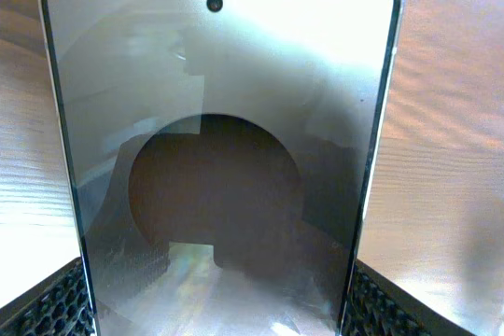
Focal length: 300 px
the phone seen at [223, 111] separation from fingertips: 0.053 metres
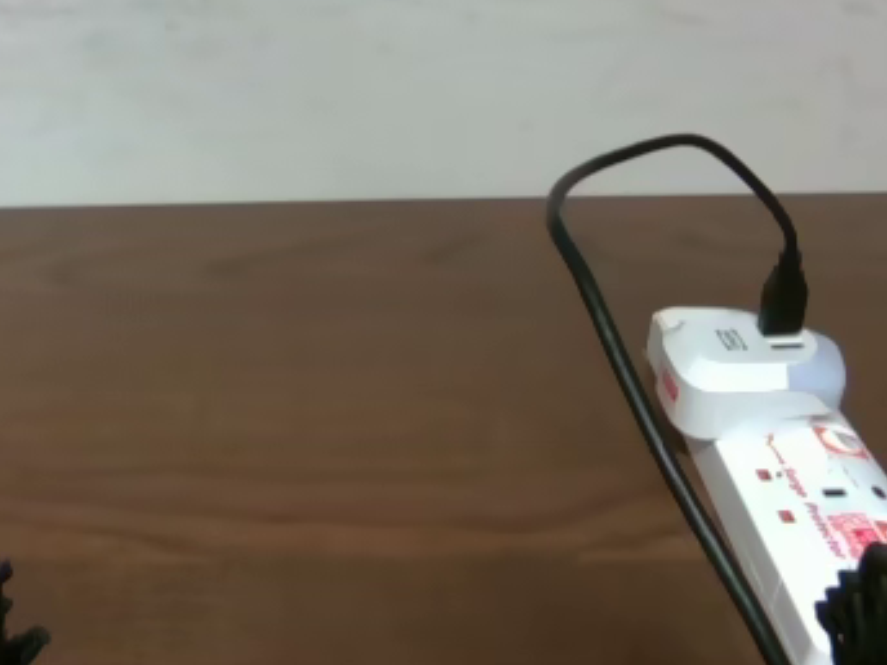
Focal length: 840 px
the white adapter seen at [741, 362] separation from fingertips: 0.278 metres
